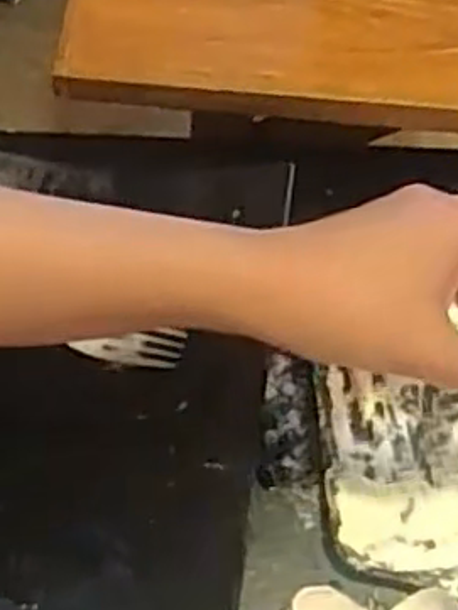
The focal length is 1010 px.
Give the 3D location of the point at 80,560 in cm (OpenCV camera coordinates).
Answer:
(-6.7, 11.3, 45.5)

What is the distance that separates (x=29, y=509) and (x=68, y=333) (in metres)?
0.141

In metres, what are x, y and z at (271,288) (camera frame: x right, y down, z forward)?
(0.015, -0.006, 0.361)

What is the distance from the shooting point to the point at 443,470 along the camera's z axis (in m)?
0.508

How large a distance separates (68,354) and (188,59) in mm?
172

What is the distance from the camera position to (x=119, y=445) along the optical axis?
49.1 centimetres

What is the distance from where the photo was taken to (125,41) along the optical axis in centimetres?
55.3

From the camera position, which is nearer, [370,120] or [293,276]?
[293,276]

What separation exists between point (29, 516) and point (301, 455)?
5.33 inches

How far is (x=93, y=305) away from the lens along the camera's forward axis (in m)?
0.352

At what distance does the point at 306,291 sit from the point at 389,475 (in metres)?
0.176

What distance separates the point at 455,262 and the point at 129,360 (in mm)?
199

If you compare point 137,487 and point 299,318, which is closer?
point 299,318

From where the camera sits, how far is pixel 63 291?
347 mm

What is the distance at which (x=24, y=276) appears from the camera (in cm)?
34.2

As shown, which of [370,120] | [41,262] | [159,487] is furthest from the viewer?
[370,120]

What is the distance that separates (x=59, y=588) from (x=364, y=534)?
0.469 feet

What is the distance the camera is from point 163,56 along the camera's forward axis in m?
0.550

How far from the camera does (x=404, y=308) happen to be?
0.369 meters

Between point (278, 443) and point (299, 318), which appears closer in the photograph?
point (299, 318)

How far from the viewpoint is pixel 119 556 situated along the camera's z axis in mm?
454

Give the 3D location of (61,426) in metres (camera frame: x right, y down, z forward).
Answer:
(-0.083, 0.060, 0.499)

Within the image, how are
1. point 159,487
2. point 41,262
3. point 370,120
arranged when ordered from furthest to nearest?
1. point 370,120
2. point 159,487
3. point 41,262
